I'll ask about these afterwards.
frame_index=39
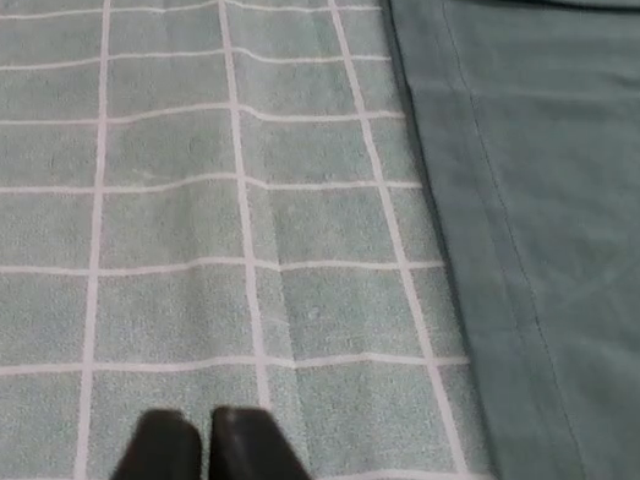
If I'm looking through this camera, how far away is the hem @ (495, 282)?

13.1 inches.

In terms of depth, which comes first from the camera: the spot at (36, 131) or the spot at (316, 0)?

The spot at (36, 131) is closest.

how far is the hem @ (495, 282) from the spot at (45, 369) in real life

5.2 inches or so.

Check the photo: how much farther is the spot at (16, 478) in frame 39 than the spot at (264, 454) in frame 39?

The gap is 6.3 inches.

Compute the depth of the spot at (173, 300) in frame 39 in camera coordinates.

12.5 inches.

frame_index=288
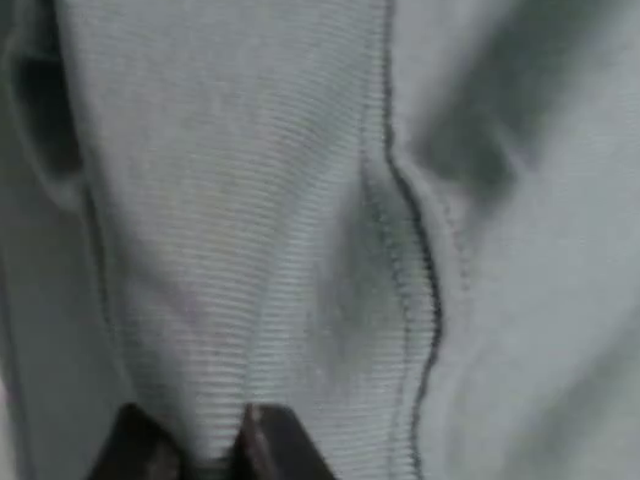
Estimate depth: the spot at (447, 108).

The spot at (447, 108) sits about 6.8 inches away.

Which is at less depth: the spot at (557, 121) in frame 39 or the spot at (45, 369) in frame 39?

The spot at (45, 369) in frame 39 is the nearer one.

